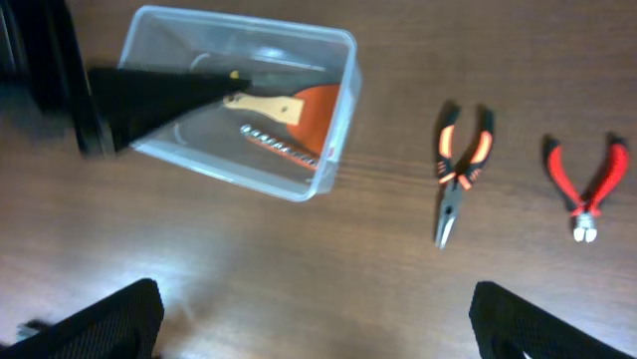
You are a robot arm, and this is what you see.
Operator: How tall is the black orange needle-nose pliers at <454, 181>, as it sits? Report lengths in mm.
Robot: I'd say 18 mm.
